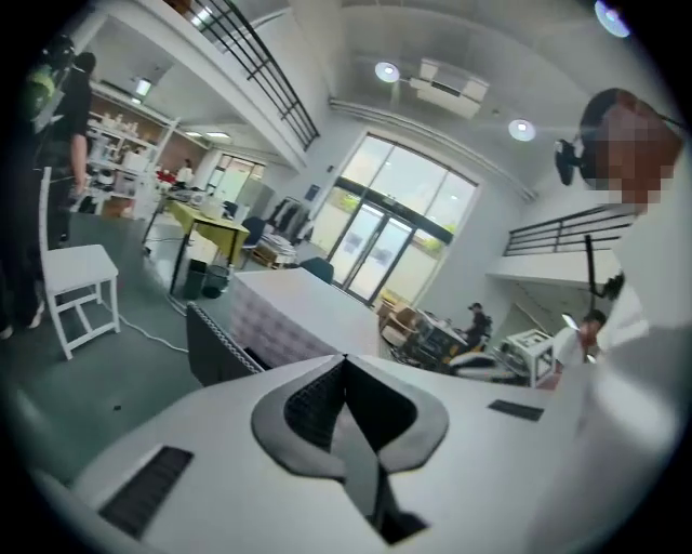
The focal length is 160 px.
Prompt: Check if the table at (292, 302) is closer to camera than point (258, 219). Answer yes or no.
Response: yes

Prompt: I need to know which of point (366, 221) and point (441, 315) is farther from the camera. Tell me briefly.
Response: Point (366, 221), it's more distant.

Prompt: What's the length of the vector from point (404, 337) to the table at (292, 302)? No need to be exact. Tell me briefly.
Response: Just about 2.6 meters.

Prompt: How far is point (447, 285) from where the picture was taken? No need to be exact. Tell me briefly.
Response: It's 3.4 meters away.

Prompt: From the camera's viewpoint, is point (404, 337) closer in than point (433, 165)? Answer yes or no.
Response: yes

